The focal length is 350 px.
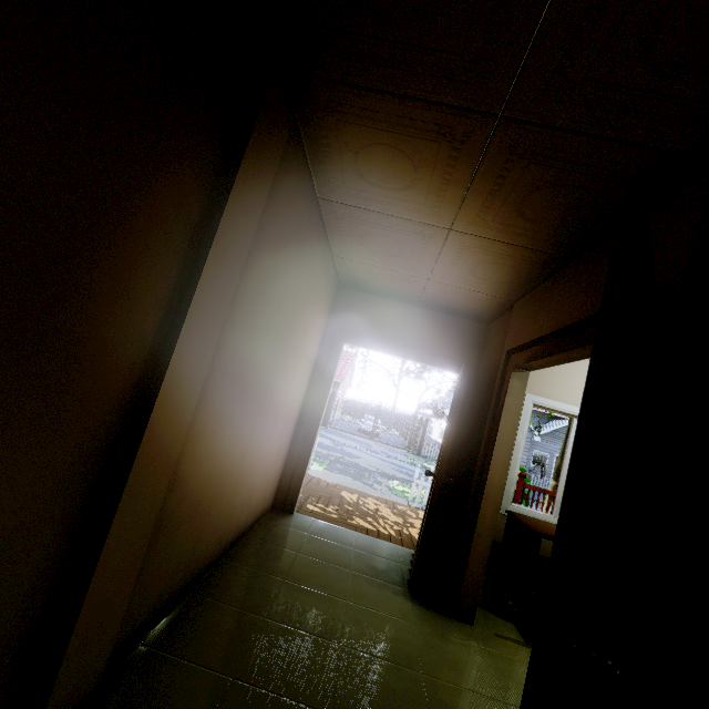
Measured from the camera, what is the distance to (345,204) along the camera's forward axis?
260 cm

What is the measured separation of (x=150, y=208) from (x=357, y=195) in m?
1.65

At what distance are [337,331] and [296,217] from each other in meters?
2.17

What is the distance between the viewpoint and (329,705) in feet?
5.67

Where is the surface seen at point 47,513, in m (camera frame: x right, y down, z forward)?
(-0.87, 0.45, 1.01)

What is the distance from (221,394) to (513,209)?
79.2 inches

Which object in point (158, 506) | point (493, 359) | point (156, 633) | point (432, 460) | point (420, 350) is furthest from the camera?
point (432, 460)

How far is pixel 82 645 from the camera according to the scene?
125cm

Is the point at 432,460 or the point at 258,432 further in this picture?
the point at 432,460

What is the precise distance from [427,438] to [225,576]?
107ft

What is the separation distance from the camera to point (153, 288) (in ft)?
3.88

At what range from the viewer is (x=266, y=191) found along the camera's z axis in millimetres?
1681

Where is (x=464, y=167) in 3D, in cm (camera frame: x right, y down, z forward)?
(59, -100, 191)

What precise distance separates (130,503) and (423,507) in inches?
354

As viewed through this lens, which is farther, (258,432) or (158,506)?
(258,432)

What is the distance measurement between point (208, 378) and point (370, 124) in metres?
1.51

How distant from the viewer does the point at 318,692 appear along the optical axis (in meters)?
1.78

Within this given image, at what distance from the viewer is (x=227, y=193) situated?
139 centimetres

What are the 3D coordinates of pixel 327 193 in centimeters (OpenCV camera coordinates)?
(-19, -115, 252)

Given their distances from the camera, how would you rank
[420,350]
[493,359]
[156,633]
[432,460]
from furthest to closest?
[432,460]
[420,350]
[493,359]
[156,633]

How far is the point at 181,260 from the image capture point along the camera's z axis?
1.28 meters

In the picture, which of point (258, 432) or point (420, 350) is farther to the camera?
point (420, 350)

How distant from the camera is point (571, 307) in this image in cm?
228
